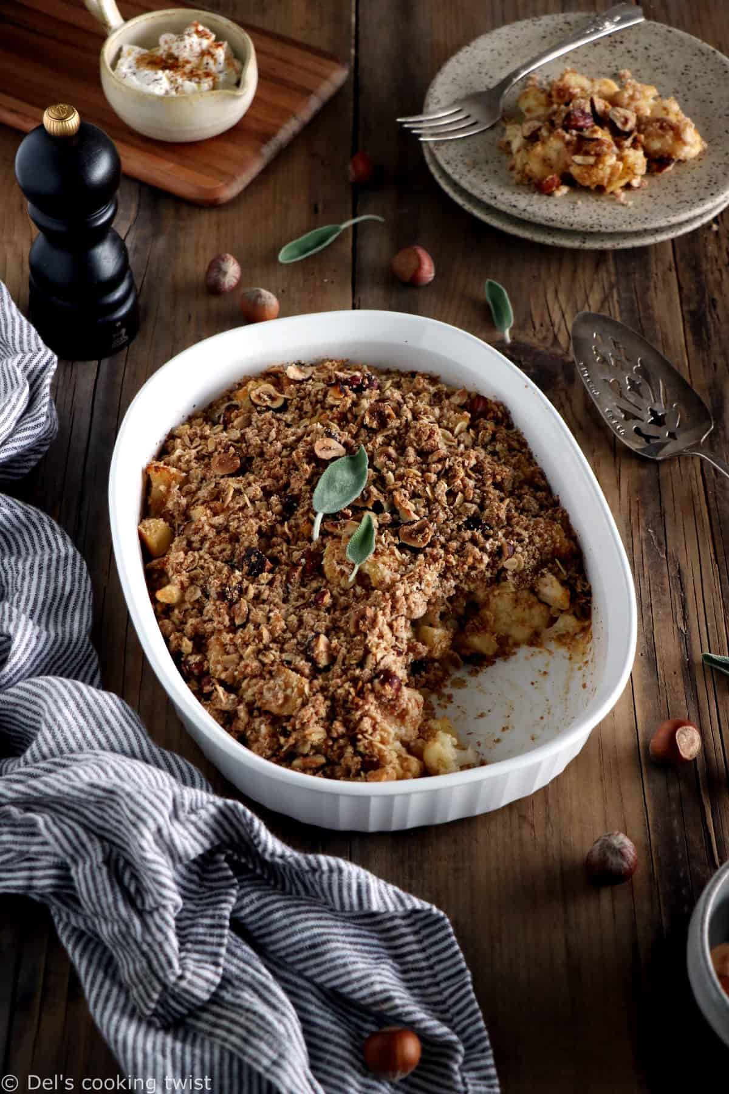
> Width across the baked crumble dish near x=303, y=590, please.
Approx. 19.2 cm
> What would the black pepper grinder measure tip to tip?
Approx. 12.3 cm
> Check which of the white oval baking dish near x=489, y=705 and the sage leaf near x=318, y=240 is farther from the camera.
The sage leaf
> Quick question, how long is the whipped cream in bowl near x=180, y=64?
Approx. 6.6 cm
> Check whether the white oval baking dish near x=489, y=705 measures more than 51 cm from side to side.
No
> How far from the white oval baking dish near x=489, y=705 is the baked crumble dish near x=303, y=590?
Approx. 9.7 cm
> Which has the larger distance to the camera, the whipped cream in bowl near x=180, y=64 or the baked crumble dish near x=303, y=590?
The whipped cream in bowl
